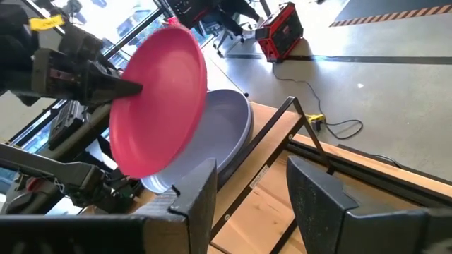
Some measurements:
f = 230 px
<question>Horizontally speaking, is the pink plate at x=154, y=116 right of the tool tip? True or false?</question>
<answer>False.</answer>
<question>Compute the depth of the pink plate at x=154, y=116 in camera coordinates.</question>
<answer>Around 33.4 centimeters.</answer>
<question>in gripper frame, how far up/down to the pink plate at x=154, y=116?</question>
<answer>Down: 4.7 centimeters.</answer>
